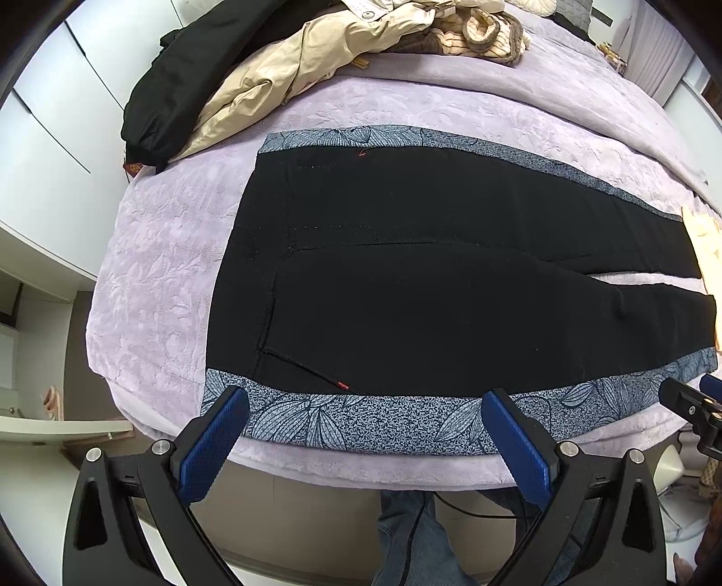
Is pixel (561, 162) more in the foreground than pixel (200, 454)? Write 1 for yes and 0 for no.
0

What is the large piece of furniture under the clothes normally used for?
It is a bed, normally used for sleeping or resting on.

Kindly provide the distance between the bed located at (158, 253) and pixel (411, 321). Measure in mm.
About 331 mm

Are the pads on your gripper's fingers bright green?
No, the pads on your gripper's fingers are blue.

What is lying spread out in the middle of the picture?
A pair of black pants

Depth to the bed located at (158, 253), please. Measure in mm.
About 296 mm

